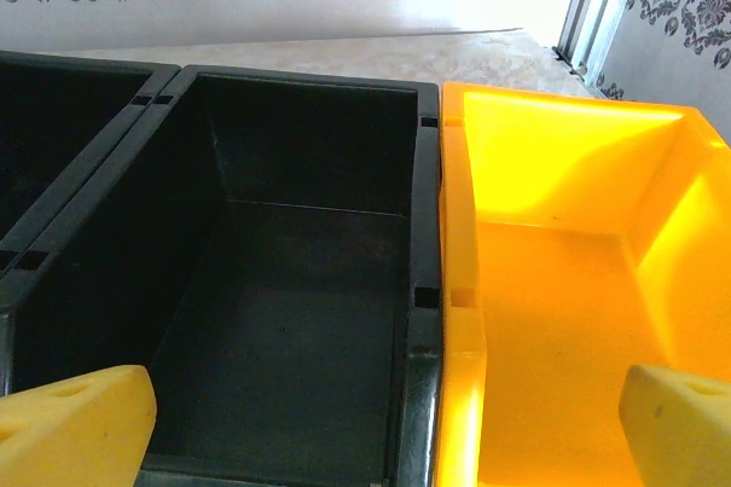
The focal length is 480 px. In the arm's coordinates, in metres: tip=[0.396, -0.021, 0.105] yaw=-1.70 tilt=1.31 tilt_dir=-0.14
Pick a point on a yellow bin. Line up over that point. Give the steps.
Yellow bin: pixel (568, 316)
Where the gripper would land: (384, 472)
Gap right in the image ≈ 0.087 m
Gap up in the image ≈ 0.088 m
Image right, in the arm's axes = (cos(yaw), sin(yaw)) = (cos(-1.70), sin(-1.70)) = (-0.129, -0.992)
Image up, in the arm's axes = (-sin(yaw), cos(yaw)) = (0.992, -0.129)
Move = gap right × image right + gap up × image up = 0.087 × (-0.129, -0.992) + 0.088 × (0.992, -0.129) = (0.076, -0.098) m
Goal = tip + move = (0.396, -0.021) + (0.076, -0.098) = (0.472, -0.119) m
Distance to move = √(0.076² + (-0.098)²) = 0.124 m
Lined up before moving (within 0.02 m)? 0.124 ≥ 0.02, so no
